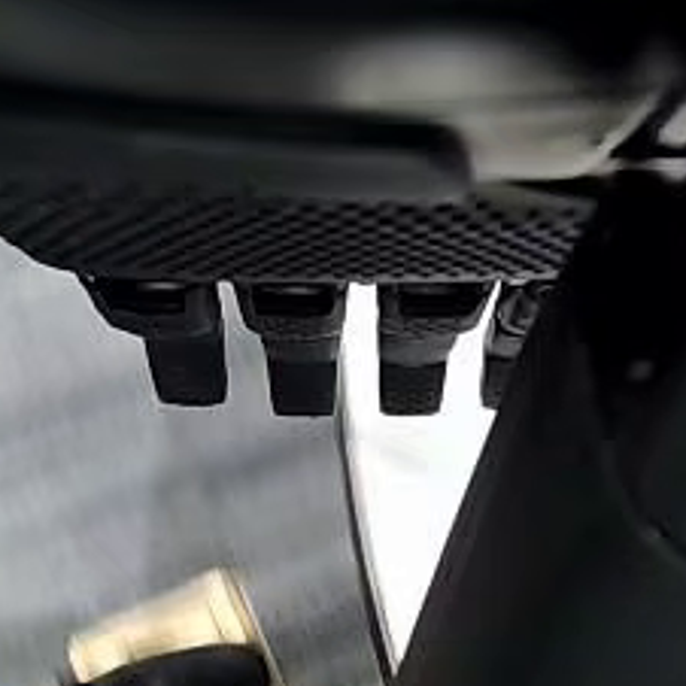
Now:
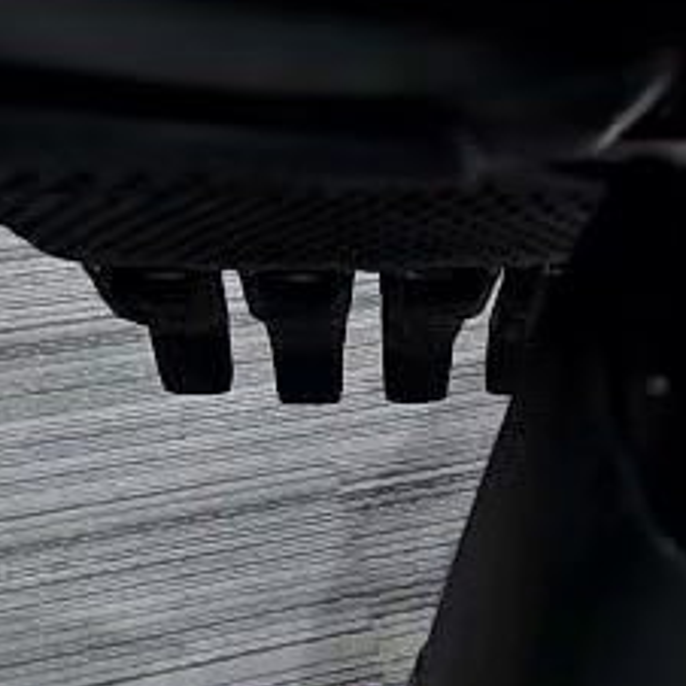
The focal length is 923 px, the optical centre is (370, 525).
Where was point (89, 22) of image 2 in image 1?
on the gripper
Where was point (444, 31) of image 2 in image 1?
on the gripper
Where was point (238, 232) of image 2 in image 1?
on the gripper
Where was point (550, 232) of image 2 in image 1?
on the gripper
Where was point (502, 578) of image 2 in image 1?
on the gripper
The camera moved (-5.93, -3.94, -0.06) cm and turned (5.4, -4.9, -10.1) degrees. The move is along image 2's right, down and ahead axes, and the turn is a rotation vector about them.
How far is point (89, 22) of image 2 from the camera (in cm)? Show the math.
In image 1: it moves with the camera, so can't triangulate
Depth by eye ~ 4.7 cm
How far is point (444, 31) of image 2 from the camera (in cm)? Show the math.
In image 1: it moves with the camera, so can't triangulate
Depth by eye ~ 4.7 cm
